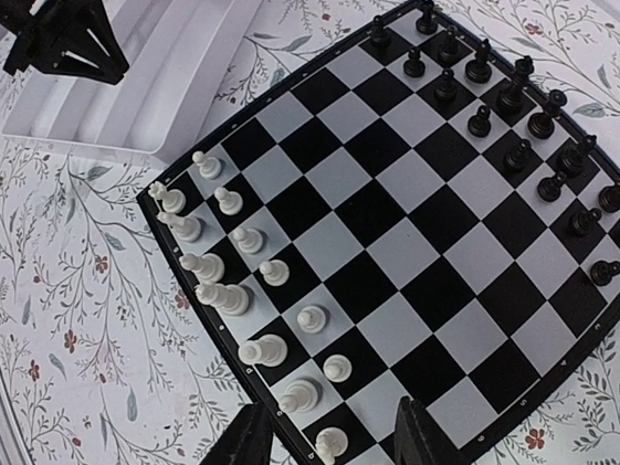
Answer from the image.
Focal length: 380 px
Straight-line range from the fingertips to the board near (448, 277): 13.4 cm.
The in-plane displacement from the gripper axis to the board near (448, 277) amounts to 6.9 cm to the right and 2.7 cm down.
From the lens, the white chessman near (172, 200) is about 24.3 cm away.
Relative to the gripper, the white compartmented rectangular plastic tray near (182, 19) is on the left.
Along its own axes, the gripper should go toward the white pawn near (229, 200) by 6.1 cm to the left and 0.3 cm up.
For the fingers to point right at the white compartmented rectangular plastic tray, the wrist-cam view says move up.
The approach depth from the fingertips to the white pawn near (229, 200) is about 15.6 cm.
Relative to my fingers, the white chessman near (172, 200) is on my left.
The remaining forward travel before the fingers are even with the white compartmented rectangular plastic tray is 32.6 cm.
